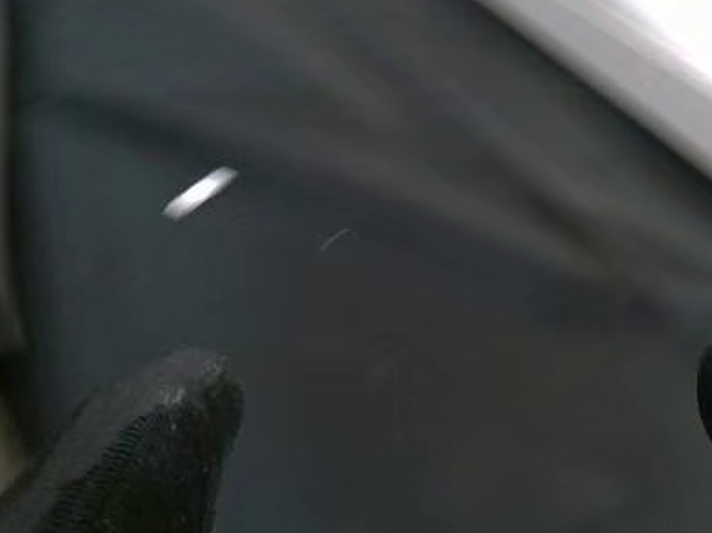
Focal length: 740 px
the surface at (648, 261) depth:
29.2 cm.
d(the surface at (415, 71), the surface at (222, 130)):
11.9 cm.
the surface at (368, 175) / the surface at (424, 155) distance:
3.2 cm.
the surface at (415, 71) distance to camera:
38.1 cm.
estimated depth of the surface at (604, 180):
33.3 cm.
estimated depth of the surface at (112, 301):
24.3 cm.
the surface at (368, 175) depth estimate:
30.4 cm.
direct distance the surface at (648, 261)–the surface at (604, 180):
5.6 cm.
